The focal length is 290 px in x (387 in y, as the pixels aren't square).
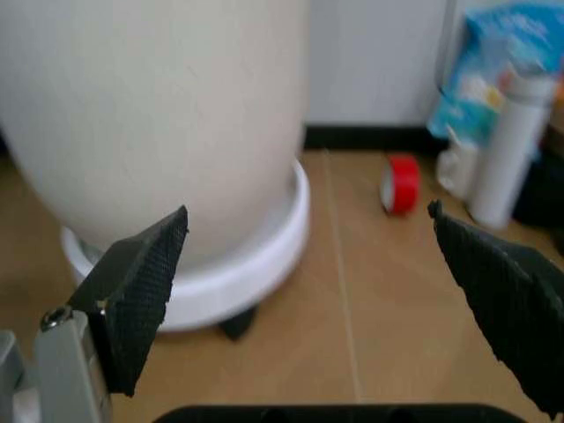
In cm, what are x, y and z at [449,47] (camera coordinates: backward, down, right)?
(-71.3, -31.5, 42.9)

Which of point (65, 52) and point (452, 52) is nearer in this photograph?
point (65, 52)

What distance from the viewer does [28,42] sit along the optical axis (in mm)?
227

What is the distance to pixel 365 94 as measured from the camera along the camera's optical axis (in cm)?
77.8

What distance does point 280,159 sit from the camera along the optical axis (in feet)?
1.164

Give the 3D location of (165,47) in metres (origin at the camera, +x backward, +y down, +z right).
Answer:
(-0.235, -0.104, -0.096)

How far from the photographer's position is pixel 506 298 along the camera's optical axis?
0.084 meters

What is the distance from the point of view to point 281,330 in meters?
0.432

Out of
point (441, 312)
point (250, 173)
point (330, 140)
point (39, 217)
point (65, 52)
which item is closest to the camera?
point (65, 52)

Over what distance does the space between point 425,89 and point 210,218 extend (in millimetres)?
692

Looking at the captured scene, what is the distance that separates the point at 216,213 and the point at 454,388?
1.149ft

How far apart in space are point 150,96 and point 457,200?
662 mm

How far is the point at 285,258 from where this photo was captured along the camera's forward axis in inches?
16.36

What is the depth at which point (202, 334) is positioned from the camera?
0.429m

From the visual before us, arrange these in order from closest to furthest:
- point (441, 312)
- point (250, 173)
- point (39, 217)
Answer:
point (250, 173), point (441, 312), point (39, 217)

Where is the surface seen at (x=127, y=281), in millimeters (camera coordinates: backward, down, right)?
(-76, 14, -41)

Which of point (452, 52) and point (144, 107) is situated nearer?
point (144, 107)

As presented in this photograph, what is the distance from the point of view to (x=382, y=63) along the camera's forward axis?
2.434 ft

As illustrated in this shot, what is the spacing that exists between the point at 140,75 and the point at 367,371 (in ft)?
1.230

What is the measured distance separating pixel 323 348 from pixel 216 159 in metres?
0.257

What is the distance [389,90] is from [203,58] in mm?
652

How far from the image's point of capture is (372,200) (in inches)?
26.04

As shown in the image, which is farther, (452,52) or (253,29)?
(452,52)
